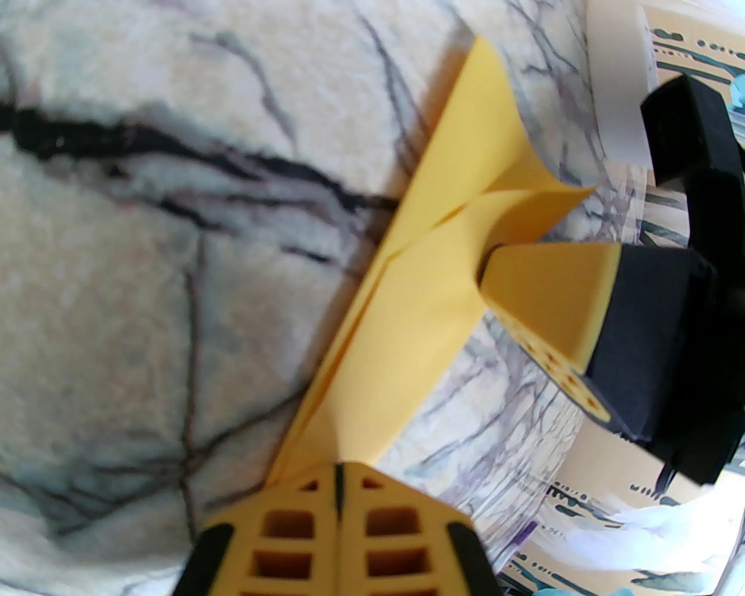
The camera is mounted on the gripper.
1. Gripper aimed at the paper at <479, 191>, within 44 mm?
No.
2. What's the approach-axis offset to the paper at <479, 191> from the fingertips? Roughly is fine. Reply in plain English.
The approach depth from the fingertips to the paper at <479, 191> is about 0.03 m.
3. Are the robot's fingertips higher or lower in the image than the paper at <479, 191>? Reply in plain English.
The robot's fingertips are lower in the image.
